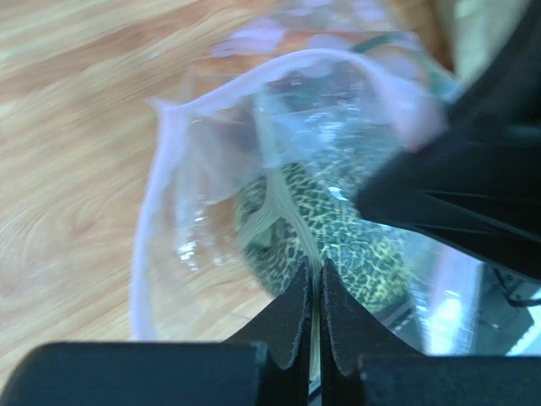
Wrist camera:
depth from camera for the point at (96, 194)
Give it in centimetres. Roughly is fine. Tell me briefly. The depth of the point at (96, 194) is 29 centimetres.
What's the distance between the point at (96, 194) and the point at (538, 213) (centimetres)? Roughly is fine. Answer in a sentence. The actual distance between the point at (96, 194) and the point at (538, 213) is close to 26 centimetres.
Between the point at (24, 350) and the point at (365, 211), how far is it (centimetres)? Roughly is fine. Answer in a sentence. Between the point at (365, 211) and the point at (24, 350), the distance is 23 centimetres.
